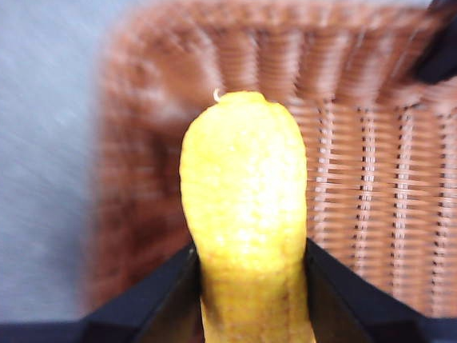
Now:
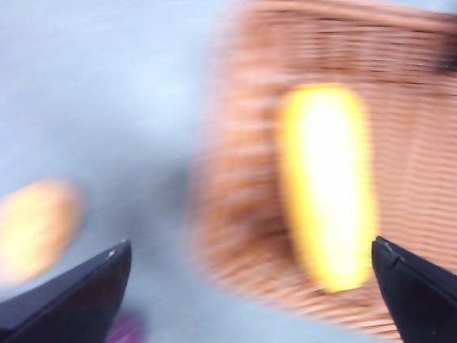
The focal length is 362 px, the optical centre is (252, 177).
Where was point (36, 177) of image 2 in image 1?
out of view
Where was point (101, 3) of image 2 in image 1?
out of view
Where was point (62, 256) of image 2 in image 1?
out of view
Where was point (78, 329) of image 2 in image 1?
on the gripper
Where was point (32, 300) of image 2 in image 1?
on the gripper
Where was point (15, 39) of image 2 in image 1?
out of view
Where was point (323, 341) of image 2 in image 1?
out of view
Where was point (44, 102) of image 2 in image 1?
out of view
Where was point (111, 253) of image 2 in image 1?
on the gripper
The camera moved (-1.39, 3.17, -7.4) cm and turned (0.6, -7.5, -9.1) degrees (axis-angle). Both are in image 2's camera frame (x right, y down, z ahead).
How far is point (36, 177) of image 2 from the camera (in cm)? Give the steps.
Match in image 1: out of view, so can't triangulate
Depth ≈ 38.4 cm
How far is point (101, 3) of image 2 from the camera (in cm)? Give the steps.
Match in image 1: out of view, so can't triangulate
Depth ≈ 45.9 cm
